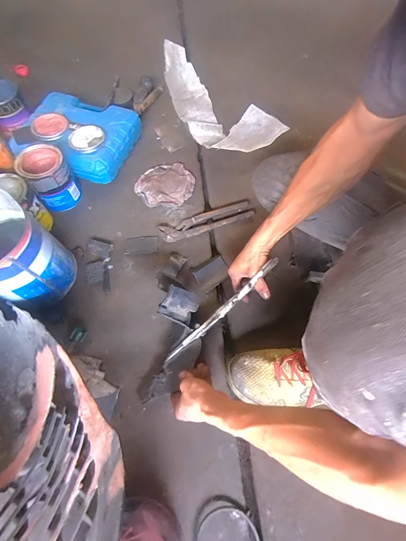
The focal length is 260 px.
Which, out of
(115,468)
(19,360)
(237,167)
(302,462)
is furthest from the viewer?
(237,167)

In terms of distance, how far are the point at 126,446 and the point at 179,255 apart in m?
0.384

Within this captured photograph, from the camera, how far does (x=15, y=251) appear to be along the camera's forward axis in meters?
0.415

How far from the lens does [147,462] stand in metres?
0.454

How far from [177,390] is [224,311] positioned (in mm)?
167

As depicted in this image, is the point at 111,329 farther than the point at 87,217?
No

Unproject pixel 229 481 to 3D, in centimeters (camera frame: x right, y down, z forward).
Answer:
(4.4, 35.2, 44.2)

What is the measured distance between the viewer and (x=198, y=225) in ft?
2.131

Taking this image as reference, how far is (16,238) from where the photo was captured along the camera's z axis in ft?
1.802

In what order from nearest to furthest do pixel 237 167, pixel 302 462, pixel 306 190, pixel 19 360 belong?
pixel 302 462, pixel 306 190, pixel 19 360, pixel 237 167

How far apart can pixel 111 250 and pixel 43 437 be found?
0.376 metres

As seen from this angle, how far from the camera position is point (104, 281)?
1.955ft

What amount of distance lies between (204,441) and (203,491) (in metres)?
0.071

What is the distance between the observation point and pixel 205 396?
40.3cm

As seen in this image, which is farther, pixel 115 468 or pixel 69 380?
pixel 69 380

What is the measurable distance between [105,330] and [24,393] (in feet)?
0.538

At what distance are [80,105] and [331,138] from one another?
2.287 ft

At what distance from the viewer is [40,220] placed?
605 millimetres

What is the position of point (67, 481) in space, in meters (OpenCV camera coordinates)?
(-0.139, 0.217, 0.272)

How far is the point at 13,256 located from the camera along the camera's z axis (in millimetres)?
415

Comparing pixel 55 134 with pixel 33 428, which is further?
pixel 55 134

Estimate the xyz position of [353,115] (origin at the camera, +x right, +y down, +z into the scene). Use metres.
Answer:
(0.188, -0.193, 0.331)

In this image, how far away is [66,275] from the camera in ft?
1.798
